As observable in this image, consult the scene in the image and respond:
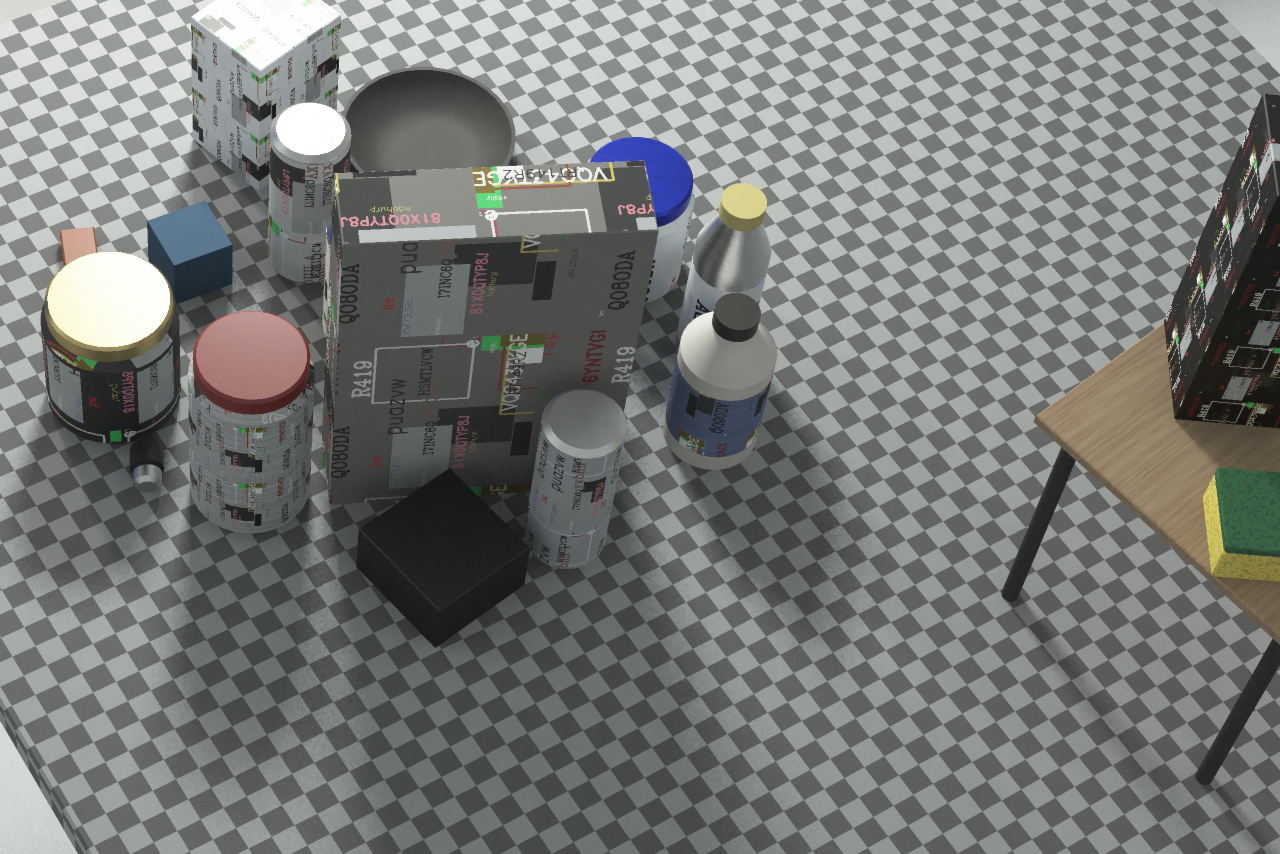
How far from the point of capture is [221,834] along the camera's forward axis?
1.71 m

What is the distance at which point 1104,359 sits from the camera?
200.3 centimetres

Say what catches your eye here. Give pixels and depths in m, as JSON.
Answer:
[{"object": "can", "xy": [304, 186], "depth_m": 1.871}, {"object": "box", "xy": [258, 74], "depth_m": 1.904}]

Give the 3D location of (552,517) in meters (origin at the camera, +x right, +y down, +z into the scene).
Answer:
(-0.055, 0.057, 1.800)

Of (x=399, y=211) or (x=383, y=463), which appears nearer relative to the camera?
(x=399, y=211)

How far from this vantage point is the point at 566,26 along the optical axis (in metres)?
2.13

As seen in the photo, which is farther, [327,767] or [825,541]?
[825,541]

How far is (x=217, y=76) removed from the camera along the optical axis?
1944 mm

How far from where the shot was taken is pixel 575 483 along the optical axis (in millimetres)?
1764

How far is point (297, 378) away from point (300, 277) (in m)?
0.23

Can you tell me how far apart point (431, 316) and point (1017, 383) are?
477 mm

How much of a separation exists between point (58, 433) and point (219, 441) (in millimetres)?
165

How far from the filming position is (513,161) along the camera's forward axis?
2045 millimetres

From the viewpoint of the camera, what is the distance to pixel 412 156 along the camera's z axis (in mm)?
2031

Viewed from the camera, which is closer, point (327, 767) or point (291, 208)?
point (327, 767)

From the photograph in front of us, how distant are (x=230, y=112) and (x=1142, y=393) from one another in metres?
0.66

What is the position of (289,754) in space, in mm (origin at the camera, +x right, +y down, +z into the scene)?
(-215, 201, 1746)

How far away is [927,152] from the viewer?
209.7 cm
